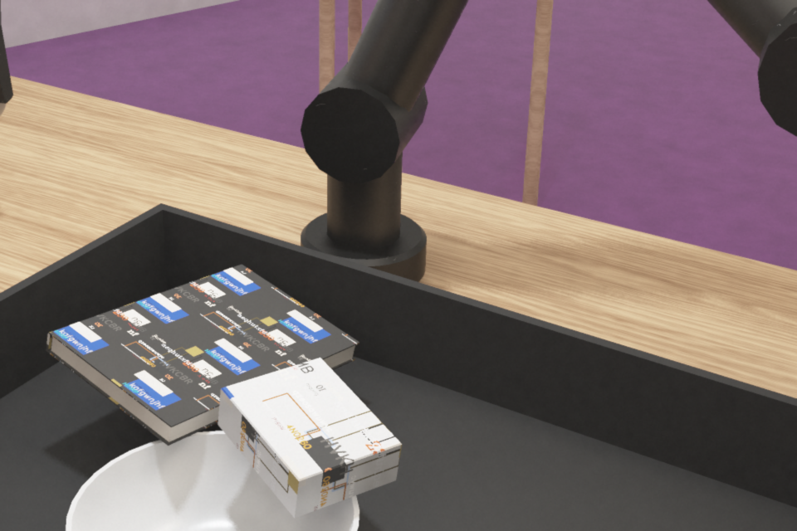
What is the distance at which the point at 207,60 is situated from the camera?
3.377 m

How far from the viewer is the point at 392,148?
107.6 centimetres

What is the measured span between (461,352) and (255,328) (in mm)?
143

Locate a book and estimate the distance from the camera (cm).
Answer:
(195, 348), 94.1 cm

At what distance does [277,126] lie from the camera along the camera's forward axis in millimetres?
3039

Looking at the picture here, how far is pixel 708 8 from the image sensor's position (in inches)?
150.67

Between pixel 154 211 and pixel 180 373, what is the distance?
0.719ft

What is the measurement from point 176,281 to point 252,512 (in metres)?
0.293

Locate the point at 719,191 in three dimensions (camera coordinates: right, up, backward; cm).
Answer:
(62.0, 14.4, -281.0)

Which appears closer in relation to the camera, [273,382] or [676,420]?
[273,382]

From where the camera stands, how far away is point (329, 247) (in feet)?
3.734

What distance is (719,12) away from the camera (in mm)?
889

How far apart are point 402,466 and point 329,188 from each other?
27.9cm

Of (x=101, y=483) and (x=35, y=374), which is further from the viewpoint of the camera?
(x=35, y=374)

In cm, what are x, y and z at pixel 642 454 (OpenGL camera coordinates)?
(16.1, -12.4, -95.6)

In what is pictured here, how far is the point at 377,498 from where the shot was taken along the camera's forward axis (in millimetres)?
908

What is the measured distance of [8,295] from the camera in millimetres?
976

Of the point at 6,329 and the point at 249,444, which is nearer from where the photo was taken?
the point at 249,444
